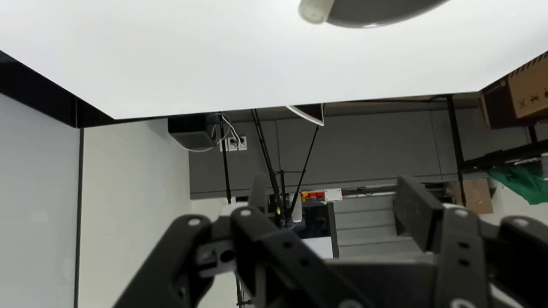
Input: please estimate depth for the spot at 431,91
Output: around 2.2 feet
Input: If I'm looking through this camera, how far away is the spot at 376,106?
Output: around 10.0 feet
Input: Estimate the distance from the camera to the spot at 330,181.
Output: around 9.7 feet
